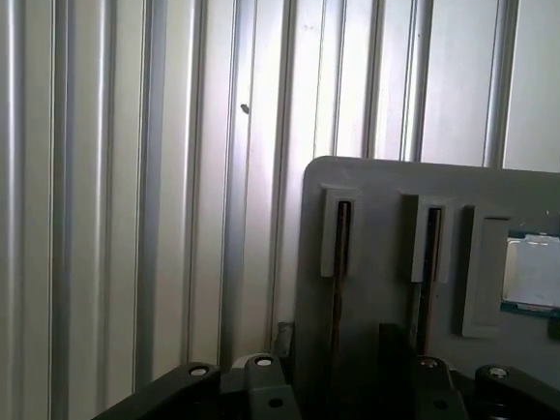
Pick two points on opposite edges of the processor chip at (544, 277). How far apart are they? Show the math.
Actual span ≈ 3.7 cm
Edge pixels: (541, 316), (549, 234)
Span in pixels = √((549 − 541)² + (316 − 234)²) = 82 px
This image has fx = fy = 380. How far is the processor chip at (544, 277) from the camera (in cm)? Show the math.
Distance from the camera = focal length × actual span / span in pixels = 380 × 3.7 / 82 = 17.1 cm
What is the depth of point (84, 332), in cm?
18.1
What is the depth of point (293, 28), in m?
0.171
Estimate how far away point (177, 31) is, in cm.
17.0
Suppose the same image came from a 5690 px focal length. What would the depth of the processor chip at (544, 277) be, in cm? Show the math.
Distance from the camera = focal length × actual span / span in pixels = 5690 × 3.7 / 82 = 256.7 cm
